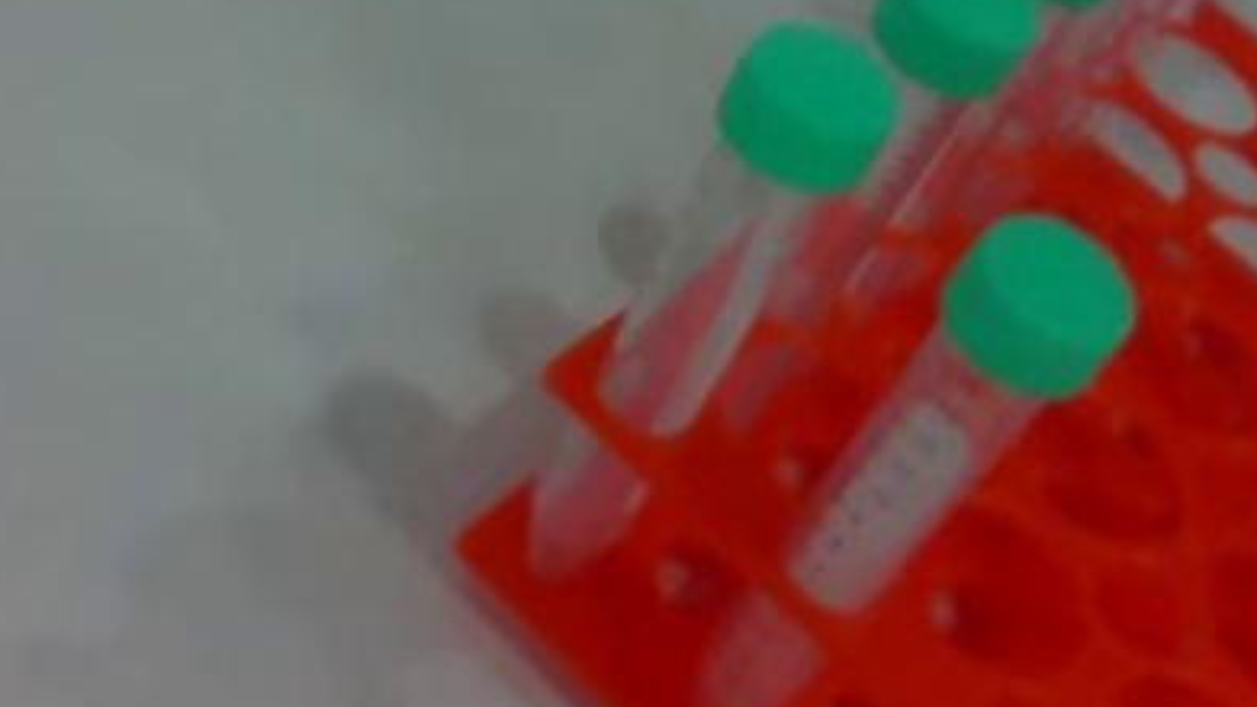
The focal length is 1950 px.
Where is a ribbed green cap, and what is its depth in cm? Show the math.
Location: (1036, 306)
Edge pixels: (967, 252), (1109, 358)
Size in the image = √((1109 - 967)² + (358 - 252)²) = 177 px
Physical size ≈ 1.9 cm
Depth = focal length · physical size / size in the image = 1950 · 1.9 / 177 = 20.9 cm
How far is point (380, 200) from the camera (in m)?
0.351
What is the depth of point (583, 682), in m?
0.294
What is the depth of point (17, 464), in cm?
29.0
